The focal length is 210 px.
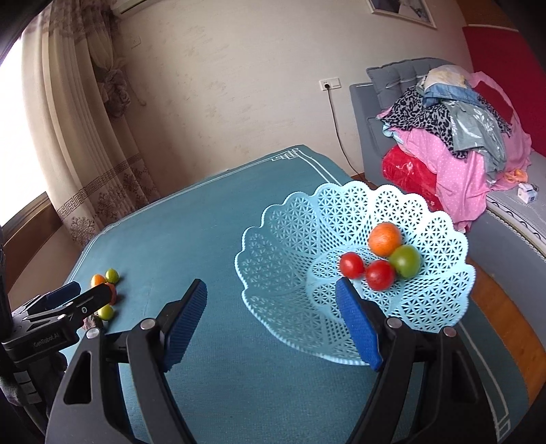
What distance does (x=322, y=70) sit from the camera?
125.5 cm

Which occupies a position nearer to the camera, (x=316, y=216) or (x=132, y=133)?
(x=316, y=216)

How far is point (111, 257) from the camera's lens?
0.398 metres

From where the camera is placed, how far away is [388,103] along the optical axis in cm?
122.9

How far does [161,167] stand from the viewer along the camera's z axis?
1412mm

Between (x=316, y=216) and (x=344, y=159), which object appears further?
(x=344, y=159)

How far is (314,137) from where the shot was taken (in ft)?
5.004

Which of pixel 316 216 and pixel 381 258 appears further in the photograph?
pixel 316 216

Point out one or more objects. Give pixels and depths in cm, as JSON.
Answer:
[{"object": "green tomato", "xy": [406, 261], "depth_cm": 16.3}]

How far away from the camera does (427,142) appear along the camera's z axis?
0.888m

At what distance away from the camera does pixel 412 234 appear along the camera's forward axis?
0.645 ft

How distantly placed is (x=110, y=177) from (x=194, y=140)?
2.347 ft

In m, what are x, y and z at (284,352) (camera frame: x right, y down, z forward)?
(0.012, 0.114, 0.162)

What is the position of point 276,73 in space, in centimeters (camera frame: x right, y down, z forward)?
(3.7, -109.9, 123.7)

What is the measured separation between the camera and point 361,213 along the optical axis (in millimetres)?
242

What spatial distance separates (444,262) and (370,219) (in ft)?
0.358

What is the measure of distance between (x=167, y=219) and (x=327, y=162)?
0.397 m

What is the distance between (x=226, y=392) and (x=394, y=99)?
1812mm
